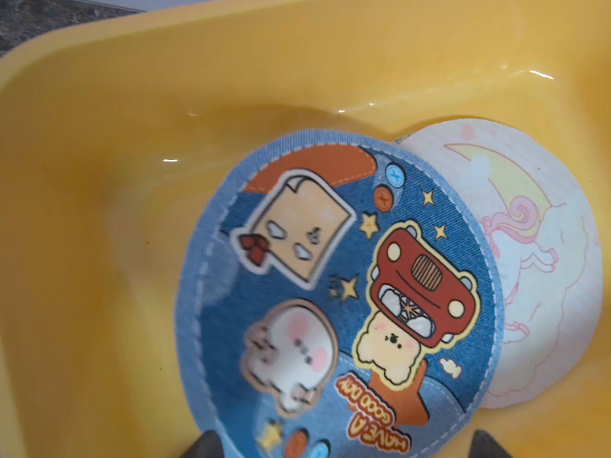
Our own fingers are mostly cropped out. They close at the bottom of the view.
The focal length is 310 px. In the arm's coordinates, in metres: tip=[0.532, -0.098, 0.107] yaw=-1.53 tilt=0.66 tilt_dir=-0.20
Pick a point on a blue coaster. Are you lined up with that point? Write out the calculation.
Blue coaster: at (340, 316)
Going straight down, the gripper lands at: (327, 404)
Gap right in the picture ≈ 0.007 m
Gap up in the picture ≈ 0.039 m
Picture right, in the arm's axes = (cos(yaw), sin(yaw)) = (cos(-1.53), sin(-1.53)) = (0.041, -0.999)
Picture up, in the arm's axes = (-sin(yaw), cos(yaw)) = (0.999, 0.041)
Move = gap right × picture right + gap up × picture up = 0.007 × (0.041, -0.999) + 0.039 × (0.999, 0.041) = (0.039, -0.005) m
Goal = tip + move = (0.532, -0.098) + (0.039, -0.005) = (0.571, -0.103) m
Length of the move = √(0.039² + (-0.005)²) = 0.039 m
Lined up (within 0.02 m)? 0.039 ≥ 0.02, so no
